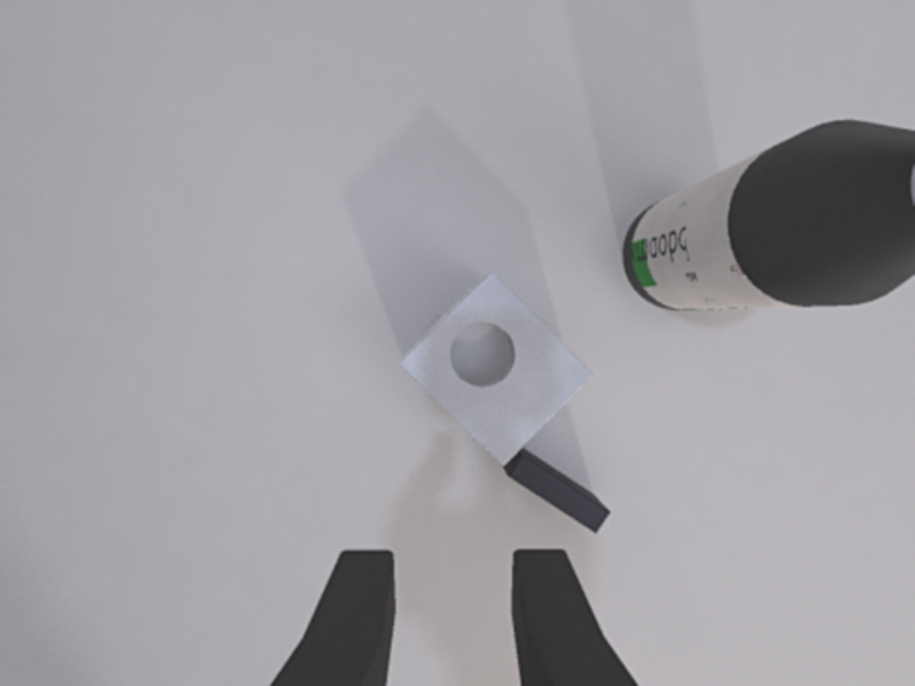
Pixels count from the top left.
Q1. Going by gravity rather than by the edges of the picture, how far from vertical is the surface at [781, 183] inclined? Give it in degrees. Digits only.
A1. 24

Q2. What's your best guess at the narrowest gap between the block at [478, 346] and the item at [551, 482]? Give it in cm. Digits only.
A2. 0.7

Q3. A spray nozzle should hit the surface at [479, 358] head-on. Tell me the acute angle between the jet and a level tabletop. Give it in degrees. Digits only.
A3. 90

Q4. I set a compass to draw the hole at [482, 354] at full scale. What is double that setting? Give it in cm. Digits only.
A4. 2.9

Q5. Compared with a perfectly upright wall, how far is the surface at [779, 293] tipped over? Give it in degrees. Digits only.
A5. 0

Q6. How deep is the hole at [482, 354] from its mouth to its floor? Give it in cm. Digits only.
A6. 1.1

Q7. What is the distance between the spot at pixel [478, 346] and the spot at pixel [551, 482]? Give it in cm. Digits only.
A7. 7.4

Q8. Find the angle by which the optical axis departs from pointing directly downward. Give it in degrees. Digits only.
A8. 4

